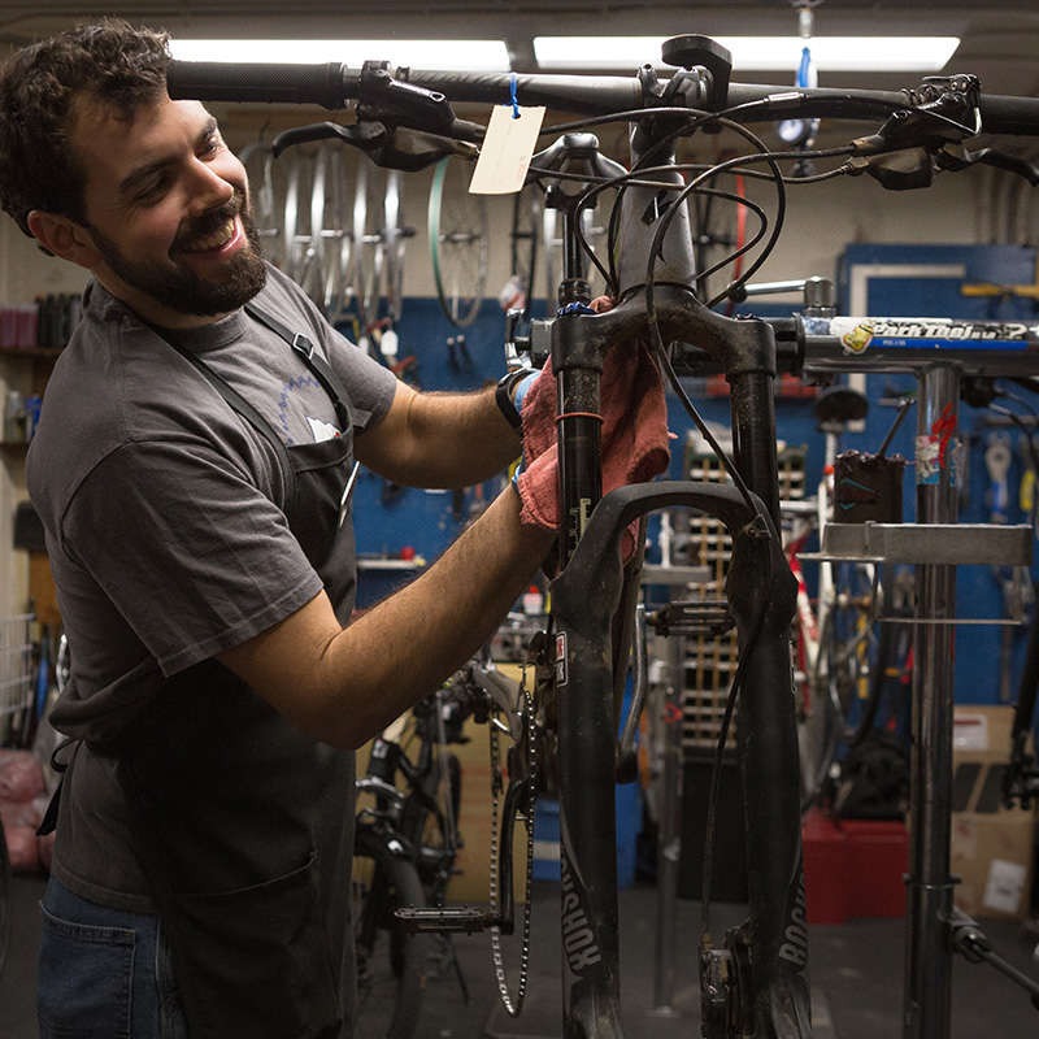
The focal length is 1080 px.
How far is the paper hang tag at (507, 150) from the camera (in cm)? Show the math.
Opposite edges: (521, 106), (493, 195)
Actual size ≈ 8.4 cm
Size in pixels = √((521 − 493)² + (195 − 106)²) = 93 px
Distance from the camera = focal length × actual size ÷ size in pixels = 1080 × 8.4 ÷ 93 = 97.5 cm
